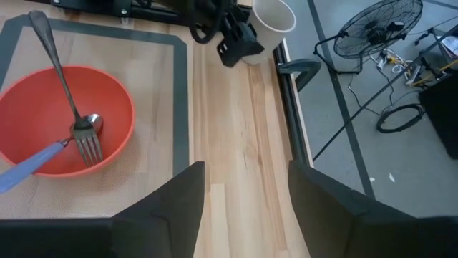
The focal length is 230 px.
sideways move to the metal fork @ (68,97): 218 mm left.
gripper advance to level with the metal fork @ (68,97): 198 mm.
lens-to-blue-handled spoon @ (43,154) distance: 259 mm.
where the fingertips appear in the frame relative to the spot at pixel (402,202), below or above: Above.
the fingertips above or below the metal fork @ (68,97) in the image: Below.
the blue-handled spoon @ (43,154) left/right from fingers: 219 mm left.
